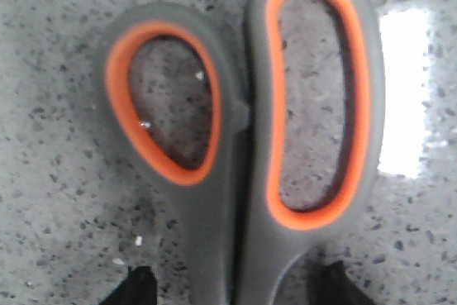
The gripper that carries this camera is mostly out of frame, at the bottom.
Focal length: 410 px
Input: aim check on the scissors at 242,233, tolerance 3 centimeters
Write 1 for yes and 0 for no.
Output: 1
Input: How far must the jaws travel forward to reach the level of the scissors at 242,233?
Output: about 0.6 centimeters
